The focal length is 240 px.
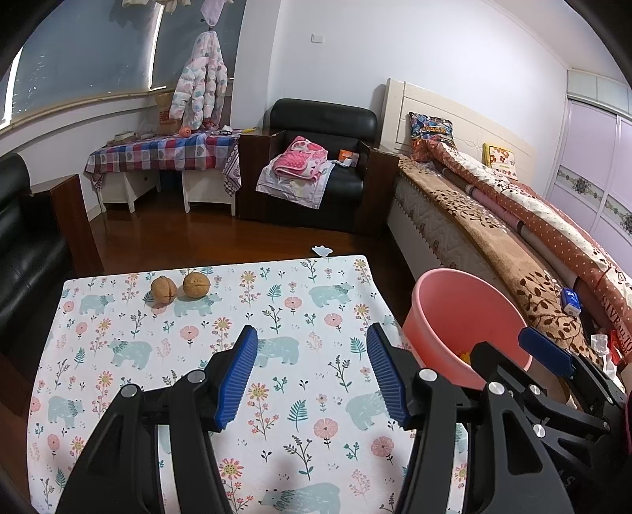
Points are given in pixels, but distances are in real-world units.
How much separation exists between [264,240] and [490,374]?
1340 mm

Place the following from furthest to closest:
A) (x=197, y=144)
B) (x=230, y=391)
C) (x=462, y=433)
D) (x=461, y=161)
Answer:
(x=197, y=144) > (x=461, y=161) > (x=462, y=433) > (x=230, y=391)

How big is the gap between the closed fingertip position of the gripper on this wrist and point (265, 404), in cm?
13.4

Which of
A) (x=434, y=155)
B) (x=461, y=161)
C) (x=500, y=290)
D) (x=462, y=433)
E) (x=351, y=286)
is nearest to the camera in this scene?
(x=462, y=433)

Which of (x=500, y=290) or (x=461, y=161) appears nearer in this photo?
(x=500, y=290)

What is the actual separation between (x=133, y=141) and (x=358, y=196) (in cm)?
168.3

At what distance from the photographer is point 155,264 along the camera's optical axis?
1091 mm

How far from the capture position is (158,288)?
266 millimetres

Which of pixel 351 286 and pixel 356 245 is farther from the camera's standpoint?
pixel 356 245

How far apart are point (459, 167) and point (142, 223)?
2.04m

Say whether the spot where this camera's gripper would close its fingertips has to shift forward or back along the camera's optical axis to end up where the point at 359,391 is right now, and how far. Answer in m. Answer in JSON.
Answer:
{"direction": "forward", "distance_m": 0.102}

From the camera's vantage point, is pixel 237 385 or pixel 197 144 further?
pixel 197 144

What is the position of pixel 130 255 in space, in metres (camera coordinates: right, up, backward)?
(-1.054, 0.074, -1.112)

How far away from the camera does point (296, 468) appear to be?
0.526 ft

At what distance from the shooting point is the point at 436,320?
41.1cm

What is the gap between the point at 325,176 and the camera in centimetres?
130.4

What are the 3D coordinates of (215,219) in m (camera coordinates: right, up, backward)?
(-0.647, 0.325, -1.497)

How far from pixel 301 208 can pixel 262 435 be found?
1.33 m

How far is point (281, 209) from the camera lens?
4.694 ft

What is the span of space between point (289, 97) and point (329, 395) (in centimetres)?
206.6

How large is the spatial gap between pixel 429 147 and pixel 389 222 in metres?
0.63

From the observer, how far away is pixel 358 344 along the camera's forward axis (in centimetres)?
28.3

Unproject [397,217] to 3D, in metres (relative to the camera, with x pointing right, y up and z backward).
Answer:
(0.478, 0.290, -1.314)

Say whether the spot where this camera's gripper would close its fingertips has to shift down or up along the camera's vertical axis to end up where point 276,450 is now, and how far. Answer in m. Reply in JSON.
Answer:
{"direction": "down", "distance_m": 0.128}

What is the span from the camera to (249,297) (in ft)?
1.05

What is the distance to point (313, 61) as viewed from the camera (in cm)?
142.9

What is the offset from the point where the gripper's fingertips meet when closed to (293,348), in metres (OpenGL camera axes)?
(-0.023, -0.057, -0.139)
